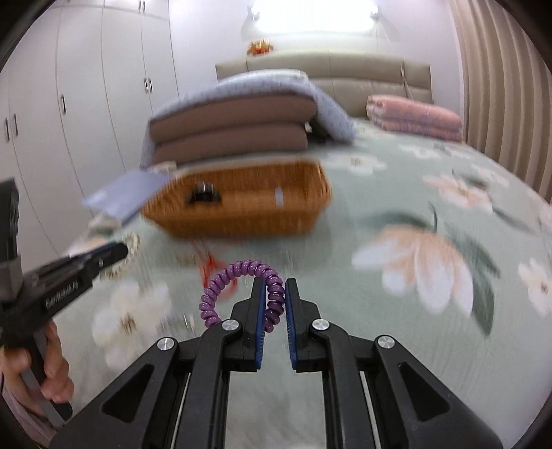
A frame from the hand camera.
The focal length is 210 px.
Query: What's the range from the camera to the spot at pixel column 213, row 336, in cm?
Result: 6.6
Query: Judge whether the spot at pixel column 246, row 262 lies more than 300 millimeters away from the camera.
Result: no
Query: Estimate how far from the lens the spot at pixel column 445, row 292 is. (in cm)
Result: 18.0
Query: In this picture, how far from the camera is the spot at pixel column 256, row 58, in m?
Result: 1.333
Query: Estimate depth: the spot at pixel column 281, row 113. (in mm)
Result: 642
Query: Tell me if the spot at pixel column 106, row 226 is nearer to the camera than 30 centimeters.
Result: no
